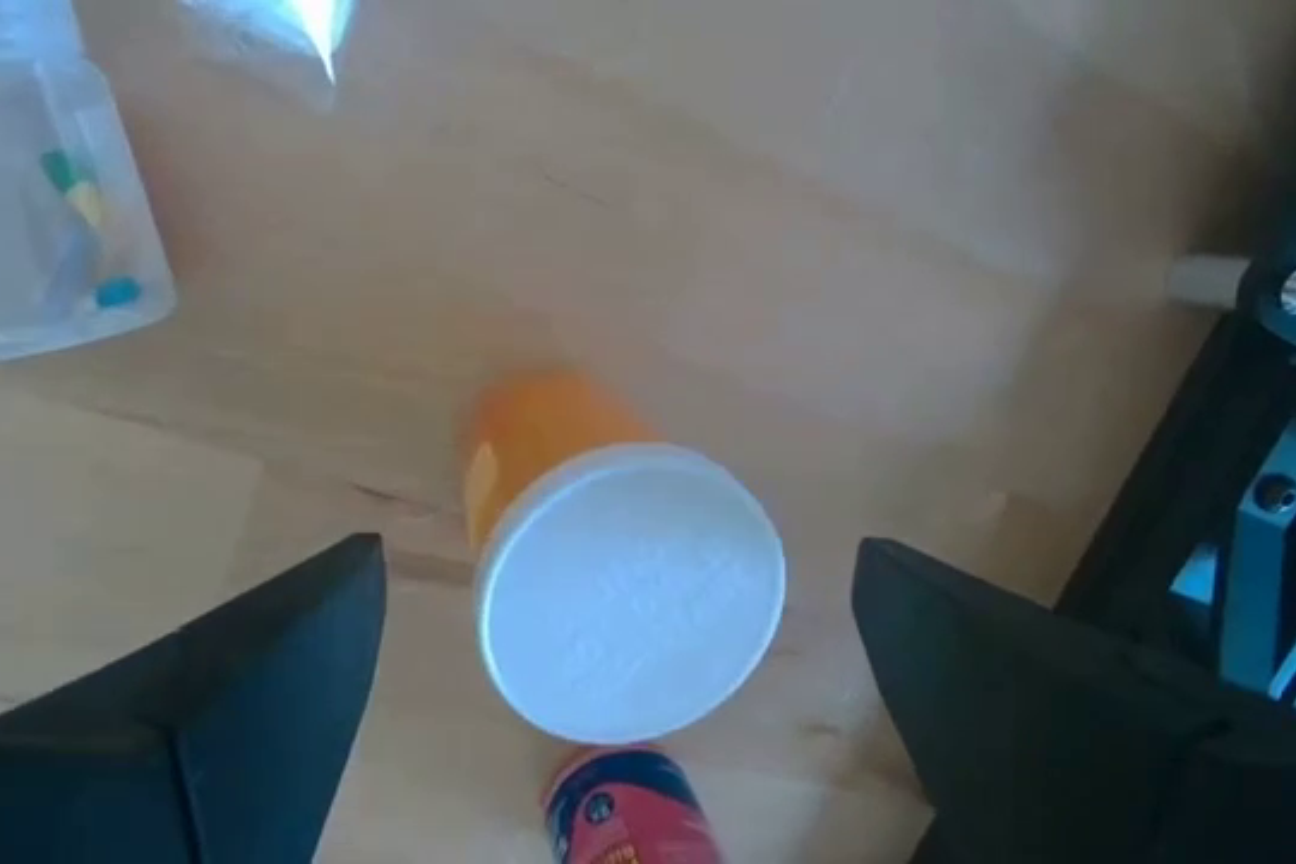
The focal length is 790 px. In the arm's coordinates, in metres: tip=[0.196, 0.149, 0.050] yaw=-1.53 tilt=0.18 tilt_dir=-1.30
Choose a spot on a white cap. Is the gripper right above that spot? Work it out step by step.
White cap: pixel (622, 589)
Spot straight below the gripper: (626, 567)
Error right in the picture ~ -0.002 m
Error up in the picture ~ -0.001 m
Picture right, in the arm's axes = (cos(yaw), sin(yaw)) = (cos(-1.53), sin(-1.53)) = (0.041, -0.999)
Picture up, in the arm's axes = (-sin(yaw), cos(yaw)) = (0.999, 0.041)
Move = error right * picture right + error up * picture up = -0.002 * (0.041, -0.999) + (-0.001) * (0.999, 0.041) = (-0.001, 0.002) m
Goal = tip + move = (0.196, 0.149) + (-0.001, 0.002) = (0.195, 0.151) m
Length of the move = sqrt((-0.001)**2 + 0.002**2) = 0.002 m
Lined up (within 0.02 m)? 0.002 < 0.02, so yes
